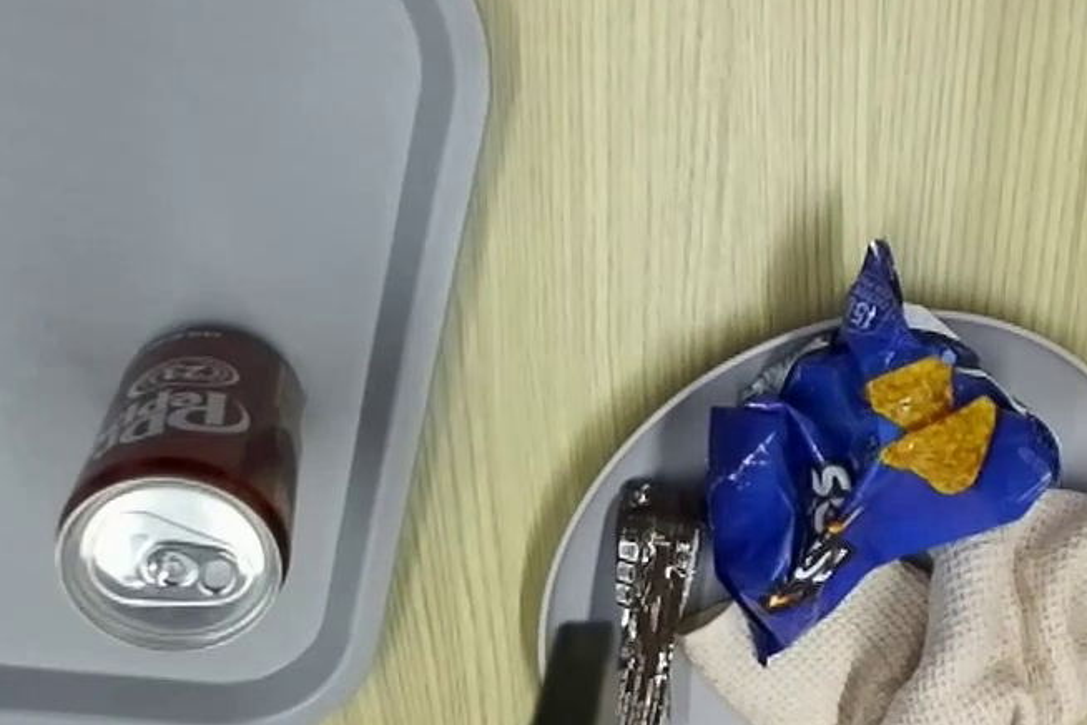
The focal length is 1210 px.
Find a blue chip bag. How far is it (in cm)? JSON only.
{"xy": [878, 459], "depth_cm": 39.6}
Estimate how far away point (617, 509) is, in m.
0.45
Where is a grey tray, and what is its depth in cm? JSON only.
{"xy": [59, 147], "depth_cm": 35.5}
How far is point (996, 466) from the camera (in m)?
0.42
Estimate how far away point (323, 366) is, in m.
0.41
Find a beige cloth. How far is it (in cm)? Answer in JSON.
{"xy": [929, 692], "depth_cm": 45.9}
